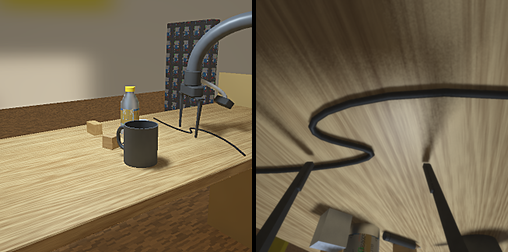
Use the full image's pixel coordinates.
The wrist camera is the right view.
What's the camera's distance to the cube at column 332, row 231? 191 millimeters
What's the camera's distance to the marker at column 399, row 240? 255 millimeters
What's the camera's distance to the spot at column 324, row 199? 194 millimeters
